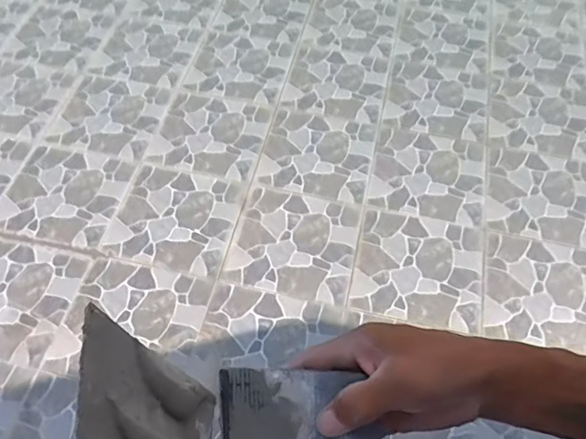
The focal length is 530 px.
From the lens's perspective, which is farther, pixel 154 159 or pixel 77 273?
pixel 154 159

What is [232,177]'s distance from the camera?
1.83m

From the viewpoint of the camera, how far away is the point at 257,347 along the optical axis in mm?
1502

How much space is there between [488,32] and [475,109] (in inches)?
22.65

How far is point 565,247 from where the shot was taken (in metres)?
1.82

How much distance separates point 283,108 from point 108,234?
0.79m

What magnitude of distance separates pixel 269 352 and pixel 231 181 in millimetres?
618

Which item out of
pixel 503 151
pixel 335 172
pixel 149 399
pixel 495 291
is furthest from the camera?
pixel 503 151

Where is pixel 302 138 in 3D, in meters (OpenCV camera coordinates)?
(0.032, -0.292, 1.968)

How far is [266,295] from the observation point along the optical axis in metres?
1.59

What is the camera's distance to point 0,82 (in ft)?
6.27

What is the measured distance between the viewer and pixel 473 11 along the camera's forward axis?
262.8 cm

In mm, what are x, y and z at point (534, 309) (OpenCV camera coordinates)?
(733, 276, 1644)

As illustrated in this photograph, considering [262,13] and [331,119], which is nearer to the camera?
[331,119]

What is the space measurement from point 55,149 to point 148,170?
0.33 metres

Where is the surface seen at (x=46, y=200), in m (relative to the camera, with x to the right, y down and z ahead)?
(-0.794, -0.059, 1.689)

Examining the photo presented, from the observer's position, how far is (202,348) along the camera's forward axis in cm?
149.8

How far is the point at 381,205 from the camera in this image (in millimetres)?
1825

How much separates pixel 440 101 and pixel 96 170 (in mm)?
1353

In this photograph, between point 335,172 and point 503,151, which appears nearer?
point 335,172

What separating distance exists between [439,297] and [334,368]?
4.397 feet

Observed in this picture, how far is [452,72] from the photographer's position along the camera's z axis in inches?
91.88

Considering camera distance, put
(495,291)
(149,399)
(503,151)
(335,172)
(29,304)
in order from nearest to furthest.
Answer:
(149,399) < (29,304) < (495,291) < (335,172) < (503,151)
